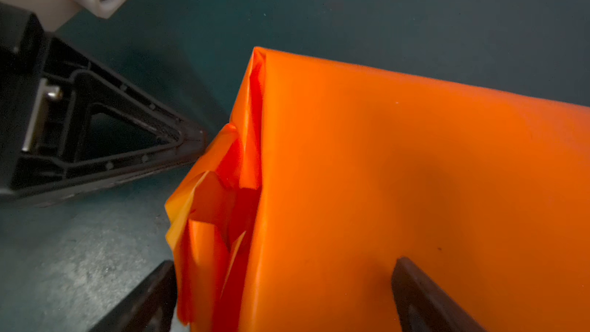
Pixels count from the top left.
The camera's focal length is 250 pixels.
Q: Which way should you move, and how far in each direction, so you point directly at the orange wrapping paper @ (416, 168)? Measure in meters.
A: right by 0.070 m / up by 0.019 m
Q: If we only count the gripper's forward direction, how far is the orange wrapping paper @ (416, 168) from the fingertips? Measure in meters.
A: 0.043 m
